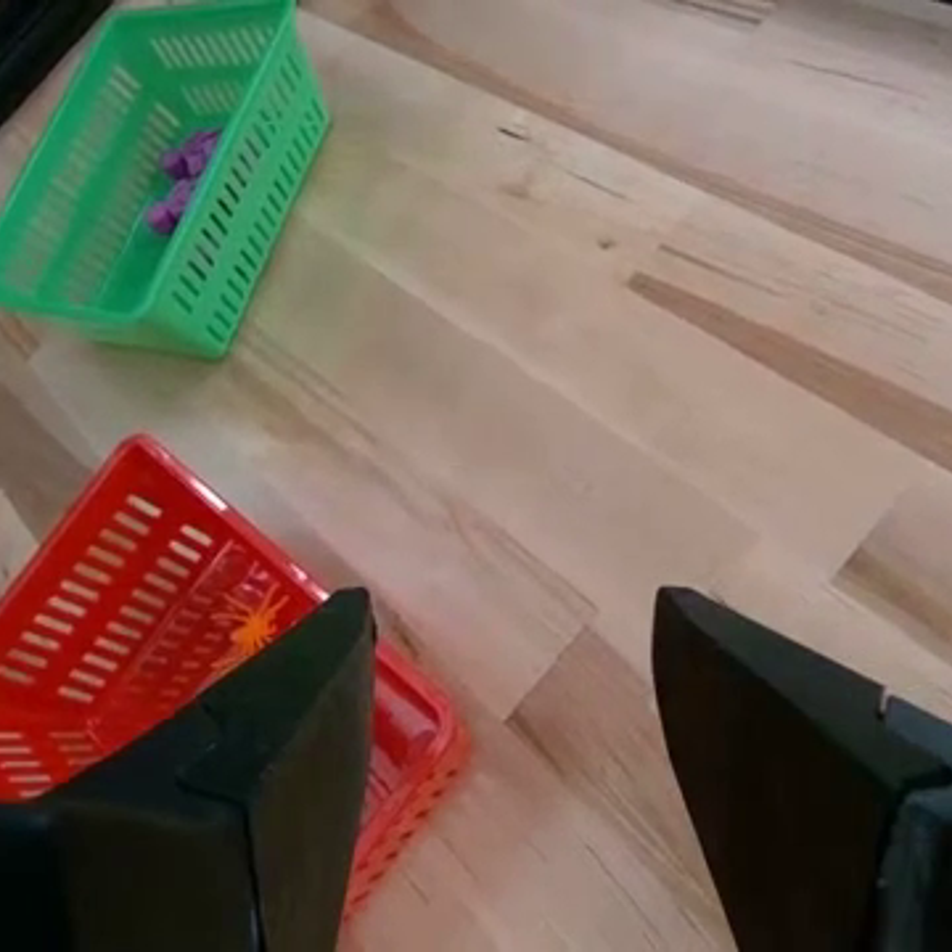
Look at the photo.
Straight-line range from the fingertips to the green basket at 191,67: 0.360 m.
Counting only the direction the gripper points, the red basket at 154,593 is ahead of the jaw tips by 0.175 m.
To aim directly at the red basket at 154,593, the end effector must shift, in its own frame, down.
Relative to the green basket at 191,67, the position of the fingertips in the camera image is lower.
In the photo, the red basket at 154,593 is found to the left of the gripper.
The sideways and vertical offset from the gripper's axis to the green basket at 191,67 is 0.125 m to the left and 0.093 m up.
